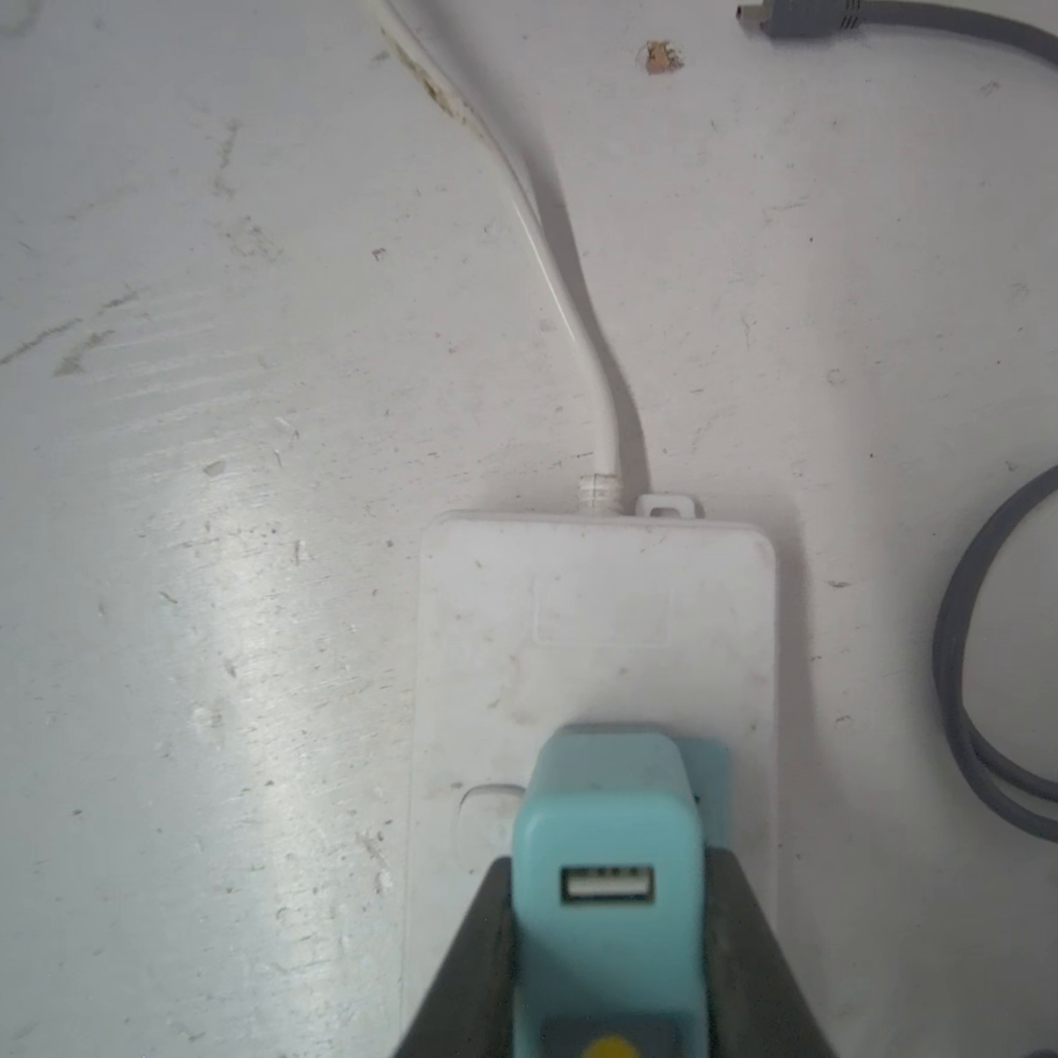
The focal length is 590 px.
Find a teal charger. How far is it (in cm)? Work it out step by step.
Position in the image: (622, 813)
Opposite edges: (512, 891), (704, 899)
Size in the image = sqrt((704 - 512)^2 + (899 - 891)^2) = 192 px
True size: about 2.4 cm
Depth = focal length * true size / size in the image = 590 * 2.4 / 192 = 7.4 cm
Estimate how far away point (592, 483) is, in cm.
15.2
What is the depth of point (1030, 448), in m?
0.17
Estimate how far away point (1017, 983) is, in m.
0.16
